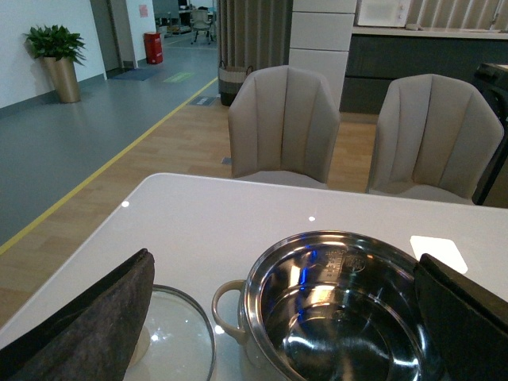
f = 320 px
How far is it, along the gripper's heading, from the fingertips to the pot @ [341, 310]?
21.9 centimeters
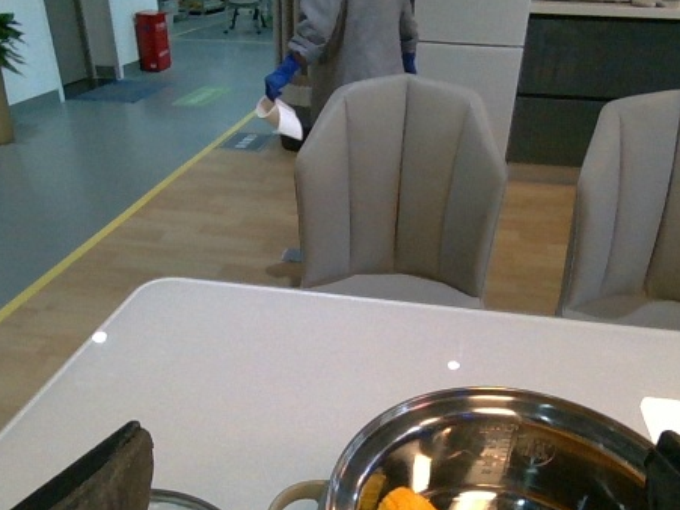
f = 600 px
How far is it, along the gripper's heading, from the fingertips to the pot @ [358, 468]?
21.1 centimeters
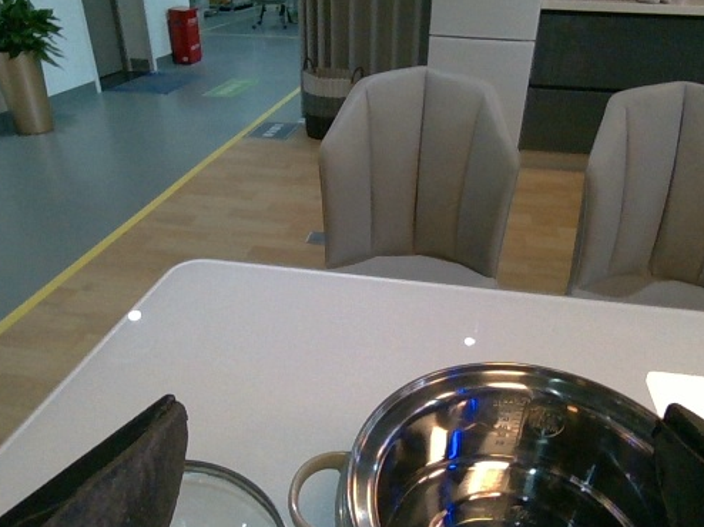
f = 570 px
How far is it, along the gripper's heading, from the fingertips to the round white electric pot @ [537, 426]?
24.9 centimeters
